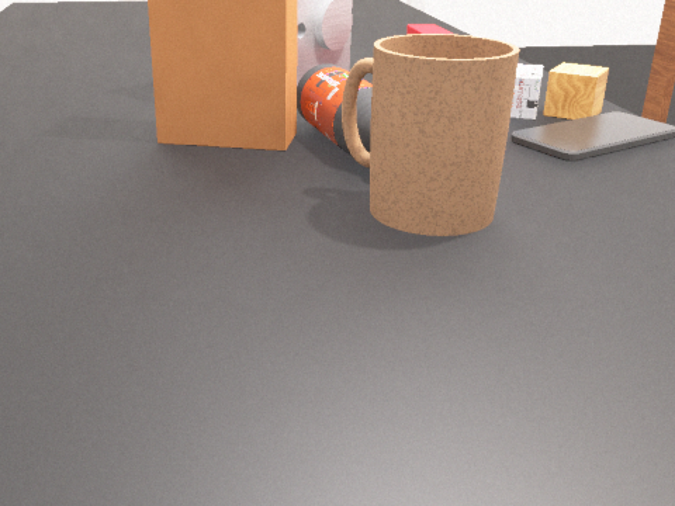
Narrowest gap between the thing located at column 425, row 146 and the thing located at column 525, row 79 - 22 centimeters
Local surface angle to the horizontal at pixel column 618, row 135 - 2°
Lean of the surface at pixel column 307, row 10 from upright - 0°
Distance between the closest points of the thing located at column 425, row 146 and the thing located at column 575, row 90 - 24 centimeters
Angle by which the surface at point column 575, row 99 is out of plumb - 0°
